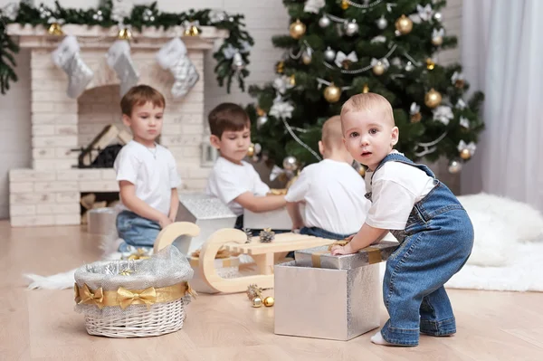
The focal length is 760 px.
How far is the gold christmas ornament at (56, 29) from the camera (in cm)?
522.3
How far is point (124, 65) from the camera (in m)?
5.344
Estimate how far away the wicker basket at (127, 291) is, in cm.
214.6
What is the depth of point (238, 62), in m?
5.383
